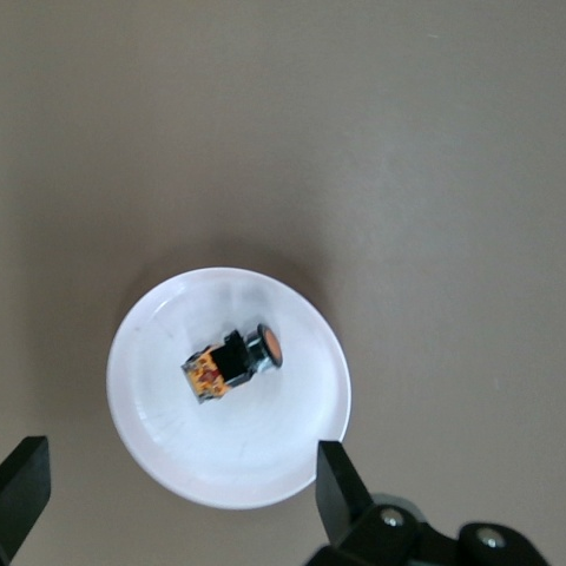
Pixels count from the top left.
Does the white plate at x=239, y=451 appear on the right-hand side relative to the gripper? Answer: Yes
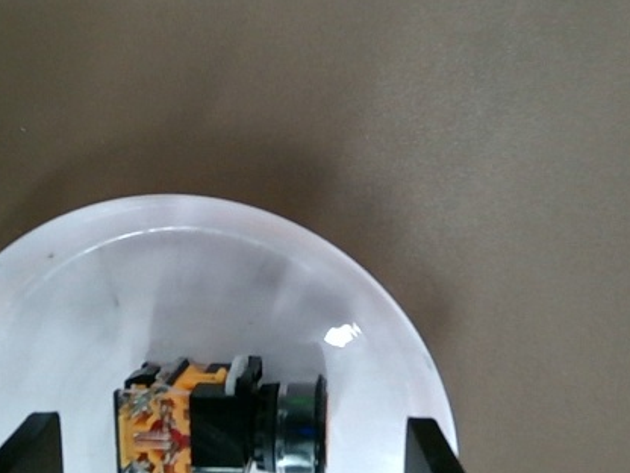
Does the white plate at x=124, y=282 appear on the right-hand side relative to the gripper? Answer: No
